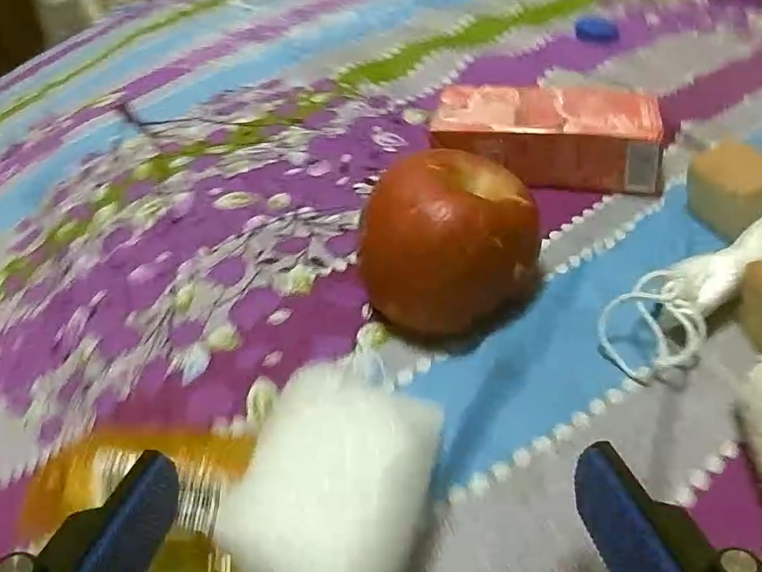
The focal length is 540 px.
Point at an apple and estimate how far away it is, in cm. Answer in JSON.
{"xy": [449, 239], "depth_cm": 18.7}
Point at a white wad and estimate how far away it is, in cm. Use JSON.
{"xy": [331, 506], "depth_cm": 13.3}
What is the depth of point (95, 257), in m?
0.300
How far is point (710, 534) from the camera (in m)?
0.135
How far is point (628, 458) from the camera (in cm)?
15.9
